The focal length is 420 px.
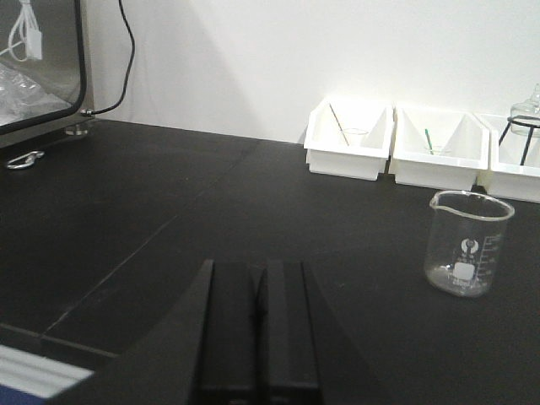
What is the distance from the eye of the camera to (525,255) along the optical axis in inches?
21.55

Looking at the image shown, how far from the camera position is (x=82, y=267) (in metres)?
0.467

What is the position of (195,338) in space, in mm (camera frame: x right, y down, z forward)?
(-13, 30, 81)

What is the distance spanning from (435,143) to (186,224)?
62.3 cm

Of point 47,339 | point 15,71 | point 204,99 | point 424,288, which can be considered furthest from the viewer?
point 204,99

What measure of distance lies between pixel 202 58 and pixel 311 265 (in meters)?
0.681

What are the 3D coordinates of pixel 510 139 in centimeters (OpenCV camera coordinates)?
(45.5, -8.1, 77.2)

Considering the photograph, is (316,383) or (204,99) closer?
(316,383)

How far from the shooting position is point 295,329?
8.7 cm

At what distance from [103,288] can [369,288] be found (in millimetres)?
281

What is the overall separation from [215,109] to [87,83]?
0.296 m

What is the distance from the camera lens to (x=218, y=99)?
1033mm

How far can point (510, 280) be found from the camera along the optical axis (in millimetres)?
488

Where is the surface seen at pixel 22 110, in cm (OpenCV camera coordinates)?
(-46.7, -14.4, 82.5)

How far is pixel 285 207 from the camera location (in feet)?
2.145

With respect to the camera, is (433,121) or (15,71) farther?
(433,121)

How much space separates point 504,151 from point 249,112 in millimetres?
550

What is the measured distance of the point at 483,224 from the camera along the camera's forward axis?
1.375 ft

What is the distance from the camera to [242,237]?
551mm

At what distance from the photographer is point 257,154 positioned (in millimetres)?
911

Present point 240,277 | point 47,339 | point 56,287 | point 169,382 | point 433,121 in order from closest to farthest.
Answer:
point 169,382, point 240,277, point 47,339, point 56,287, point 433,121

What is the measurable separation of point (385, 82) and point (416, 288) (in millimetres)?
587

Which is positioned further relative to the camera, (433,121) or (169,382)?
(433,121)
